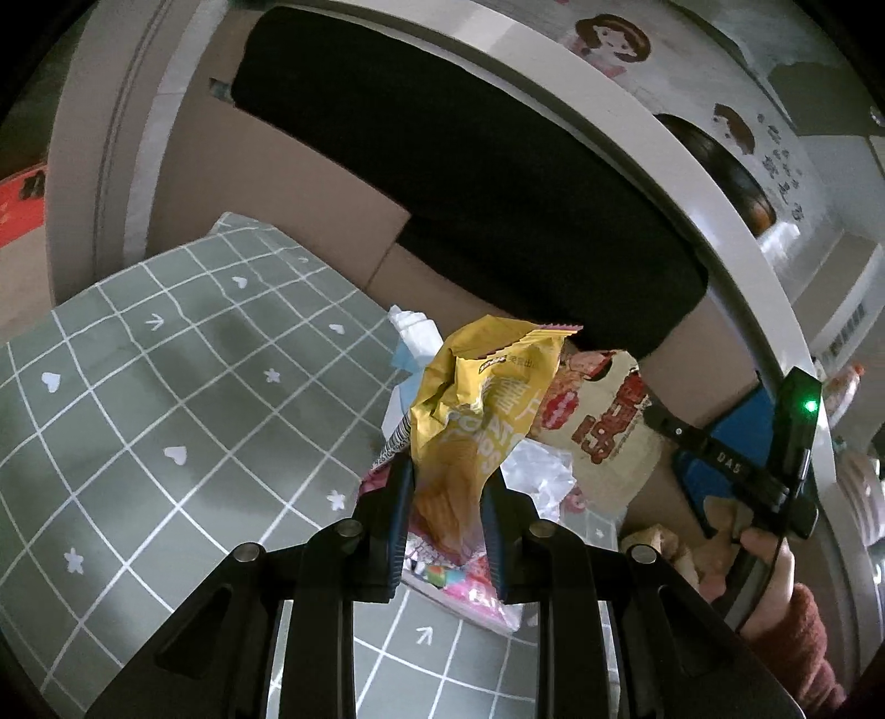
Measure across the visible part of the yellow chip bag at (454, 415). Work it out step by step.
Physical size: about 3.3 cm
Opposite edges: (416, 397), (515, 443)
Apparent size = sqrt((515 - 416)^2 + (443 - 397)^2) = 109 px
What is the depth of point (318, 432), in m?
0.23
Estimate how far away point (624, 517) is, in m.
0.45
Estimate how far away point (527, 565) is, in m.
0.07
